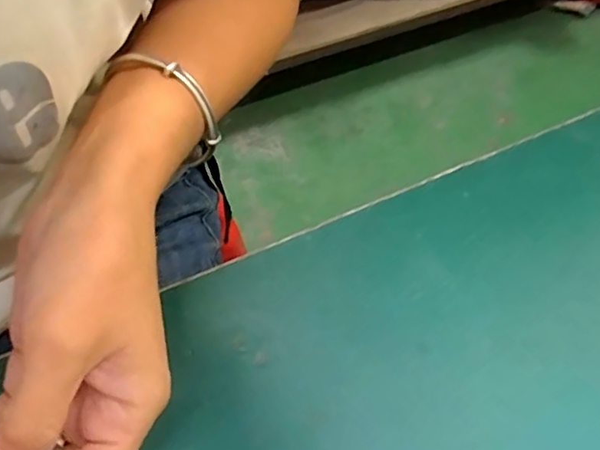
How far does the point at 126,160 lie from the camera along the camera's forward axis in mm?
222

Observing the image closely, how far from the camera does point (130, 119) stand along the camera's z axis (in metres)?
0.24

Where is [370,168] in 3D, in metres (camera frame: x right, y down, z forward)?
(0.138, -0.111, 1.158)

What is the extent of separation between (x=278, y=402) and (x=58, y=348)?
0.10 metres

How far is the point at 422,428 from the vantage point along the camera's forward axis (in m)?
0.26

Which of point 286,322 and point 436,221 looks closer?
point 286,322

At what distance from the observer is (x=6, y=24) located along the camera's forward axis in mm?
194

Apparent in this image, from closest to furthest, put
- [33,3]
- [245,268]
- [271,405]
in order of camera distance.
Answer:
[33,3], [271,405], [245,268]

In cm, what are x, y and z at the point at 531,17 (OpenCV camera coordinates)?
(53.4, -47.9, 135.9)

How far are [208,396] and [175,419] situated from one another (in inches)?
0.64

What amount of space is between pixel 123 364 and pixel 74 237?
46mm

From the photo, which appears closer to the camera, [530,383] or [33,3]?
[33,3]

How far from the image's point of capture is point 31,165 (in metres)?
0.24

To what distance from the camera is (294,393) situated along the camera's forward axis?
255mm

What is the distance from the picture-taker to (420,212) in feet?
0.98

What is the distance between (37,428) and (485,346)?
0.631 ft

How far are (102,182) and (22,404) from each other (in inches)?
3.05

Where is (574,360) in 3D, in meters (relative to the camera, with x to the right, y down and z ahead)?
(0.128, 0.064, 0.275)

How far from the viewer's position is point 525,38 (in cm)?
133.5

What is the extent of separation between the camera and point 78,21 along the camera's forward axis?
0.715 ft

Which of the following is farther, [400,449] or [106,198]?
[400,449]

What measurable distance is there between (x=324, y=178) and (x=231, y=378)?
914 millimetres

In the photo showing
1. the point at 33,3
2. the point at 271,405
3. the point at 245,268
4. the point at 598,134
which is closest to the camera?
the point at 33,3
